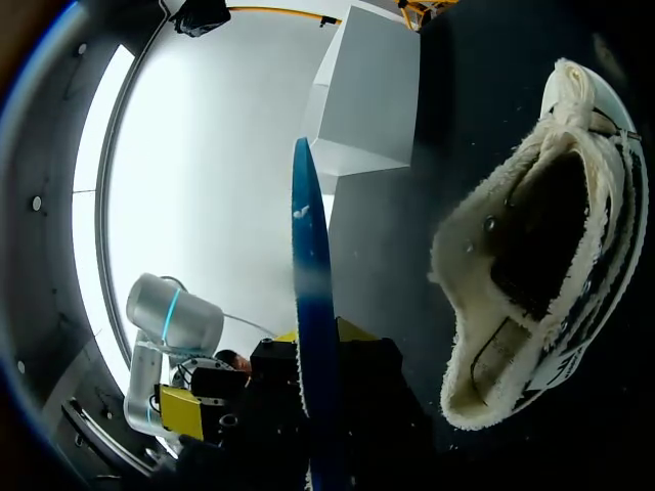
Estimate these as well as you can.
what depth is the spot at (490, 260) at
Reply in plain English.
Answer:
The spot at (490, 260) sits about 90 mm away.
Looking at this photo, what's the depth of the spot at (154, 197)? Reply in plain English.
Answer:
1105 mm from the camera.
Pick the nearer of the spot at (369, 343) and the spot at (217, 261). Reply in plain English.
Answer:
The nearer one is the spot at (369, 343).
From the camera, how far is the spot at (258, 63)? Reply in plain English.
Answer:
About 1091 mm.
Report the depth value at the spot at (249, 401). Reply in plain English.
Answer:
It's about 53 mm away.
